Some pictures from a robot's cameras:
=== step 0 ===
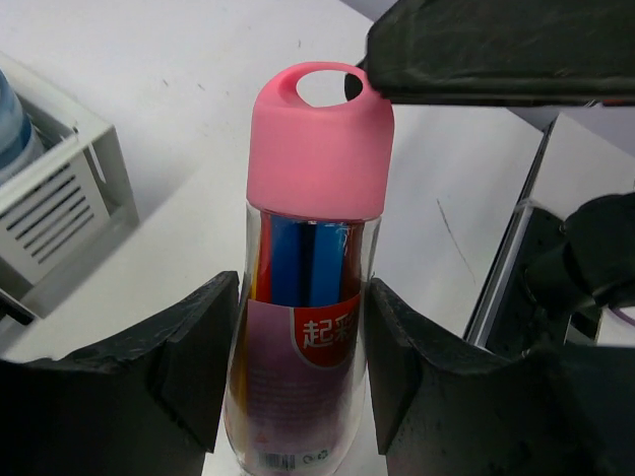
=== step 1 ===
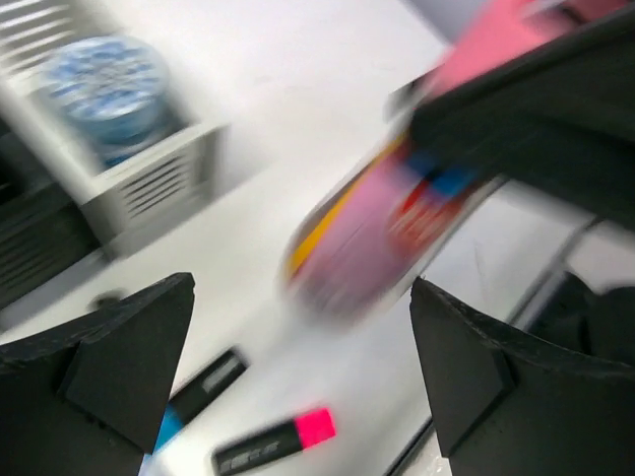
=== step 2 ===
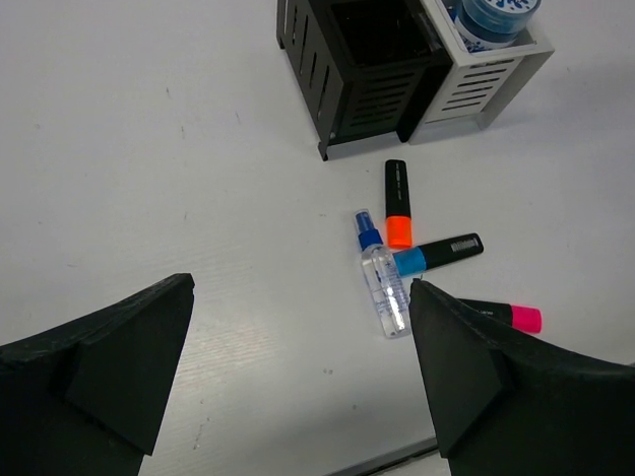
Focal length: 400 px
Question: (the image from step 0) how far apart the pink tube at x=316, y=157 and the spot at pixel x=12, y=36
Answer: About 47.1 cm apart.

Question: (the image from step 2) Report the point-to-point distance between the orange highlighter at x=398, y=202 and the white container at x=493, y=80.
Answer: Estimated: 15.9 cm.

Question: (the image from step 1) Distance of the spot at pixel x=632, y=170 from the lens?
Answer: Estimated at 9.9 cm.

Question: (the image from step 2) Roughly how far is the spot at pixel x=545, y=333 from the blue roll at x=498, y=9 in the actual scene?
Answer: Just about 31.5 cm.

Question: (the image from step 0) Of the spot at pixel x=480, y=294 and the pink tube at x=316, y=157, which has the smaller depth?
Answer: The pink tube at x=316, y=157 sits closer.

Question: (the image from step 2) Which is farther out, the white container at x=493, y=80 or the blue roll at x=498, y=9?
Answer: The white container is the more distant one.

